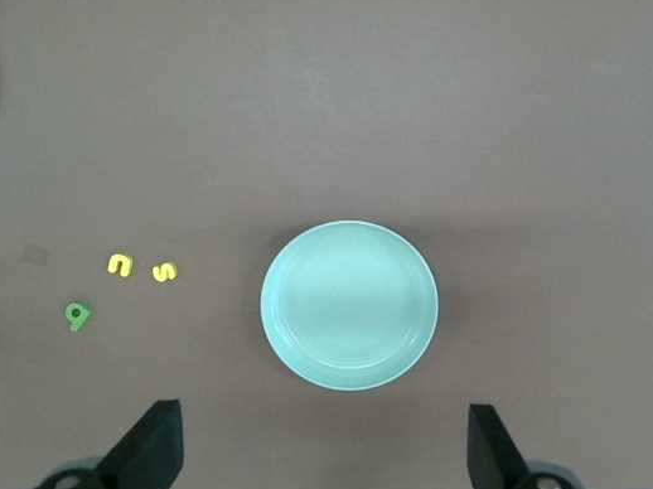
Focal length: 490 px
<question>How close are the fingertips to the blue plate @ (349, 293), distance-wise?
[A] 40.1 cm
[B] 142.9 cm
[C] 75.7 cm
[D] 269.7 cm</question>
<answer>A</answer>
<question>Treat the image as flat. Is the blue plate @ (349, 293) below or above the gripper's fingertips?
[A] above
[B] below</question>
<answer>A</answer>
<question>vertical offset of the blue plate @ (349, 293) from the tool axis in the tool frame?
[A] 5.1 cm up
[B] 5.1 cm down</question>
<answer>B</answer>
